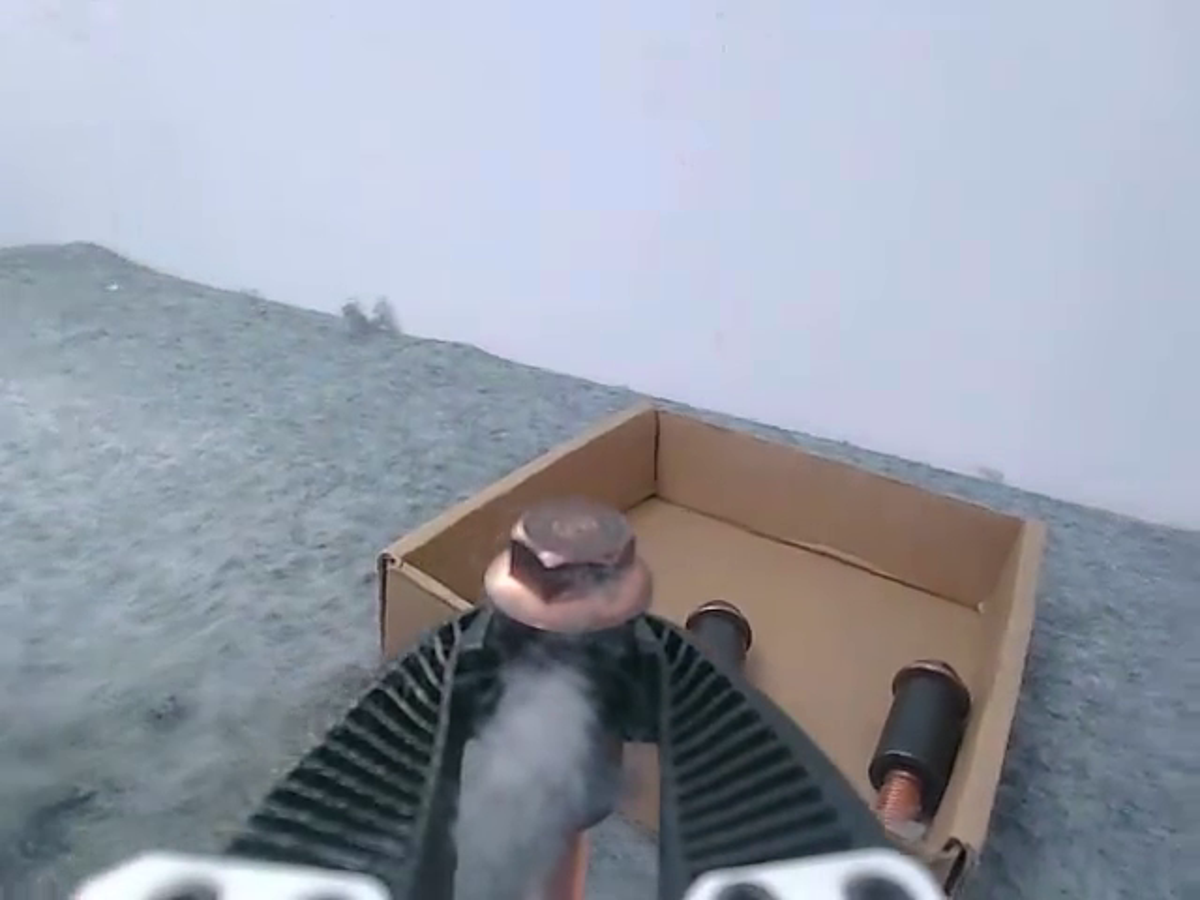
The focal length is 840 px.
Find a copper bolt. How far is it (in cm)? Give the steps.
Position in the image: (569, 572)
Opposite edges: (568, 499), (568, 630)
Apparent span = 630 - 499 = 131 px
Physical span: about 1.6 cm
Distance = focal length * physical span / apparent span = 840 * 1.6 / 131 = 10.3 cm
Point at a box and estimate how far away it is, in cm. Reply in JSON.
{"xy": [859, 572], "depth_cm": 30.8}
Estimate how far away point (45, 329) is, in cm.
46.5
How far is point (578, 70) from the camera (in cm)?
41.3
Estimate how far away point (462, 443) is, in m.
0.380
